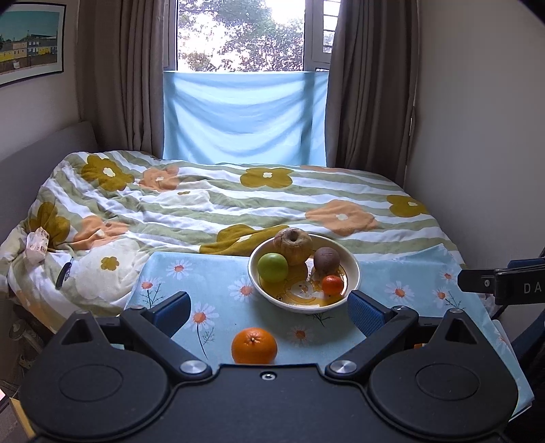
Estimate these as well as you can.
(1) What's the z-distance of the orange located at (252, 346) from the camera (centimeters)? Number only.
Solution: 29.4
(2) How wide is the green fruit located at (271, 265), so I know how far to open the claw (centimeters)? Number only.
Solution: 5.1
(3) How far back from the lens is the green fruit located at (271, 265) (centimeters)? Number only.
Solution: 42.0
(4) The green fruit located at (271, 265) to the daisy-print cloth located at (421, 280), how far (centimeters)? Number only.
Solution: 31.3
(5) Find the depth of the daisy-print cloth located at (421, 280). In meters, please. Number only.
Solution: 0.450
